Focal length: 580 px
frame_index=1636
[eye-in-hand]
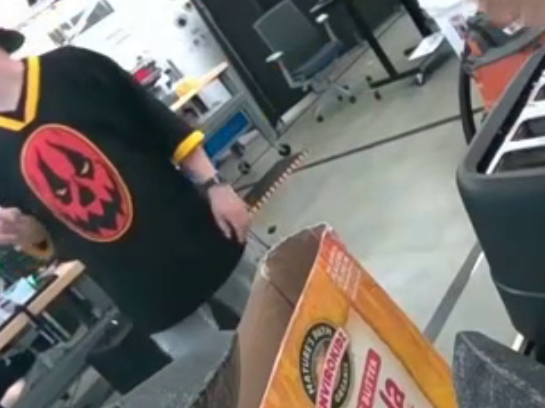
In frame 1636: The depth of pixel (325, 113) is 5.4 meters.
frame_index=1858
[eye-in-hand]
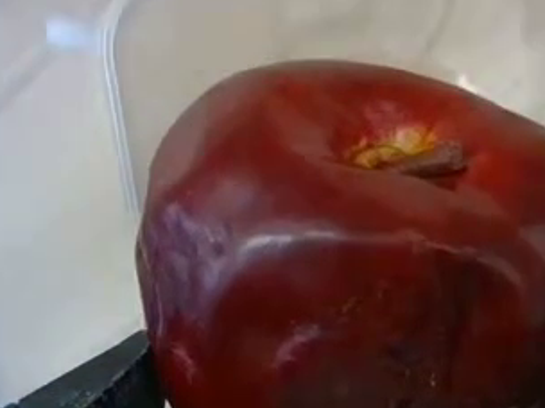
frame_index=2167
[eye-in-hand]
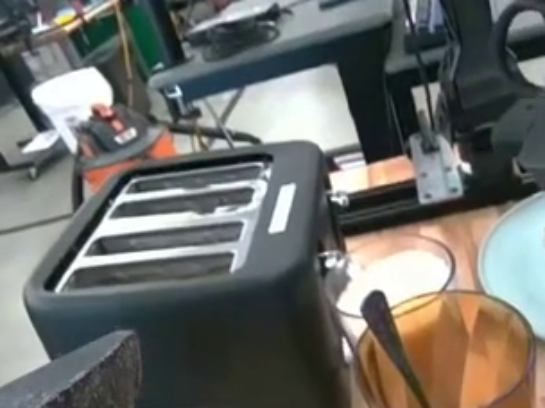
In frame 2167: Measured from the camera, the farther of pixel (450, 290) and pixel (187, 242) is pixel (187, 242).
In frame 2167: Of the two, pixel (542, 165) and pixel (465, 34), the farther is pixel (465, 34).
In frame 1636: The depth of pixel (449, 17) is 3.4 meters.
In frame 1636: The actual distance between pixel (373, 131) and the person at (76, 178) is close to 3.1 meters.
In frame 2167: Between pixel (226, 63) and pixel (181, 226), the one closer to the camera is pixel (181, 226).
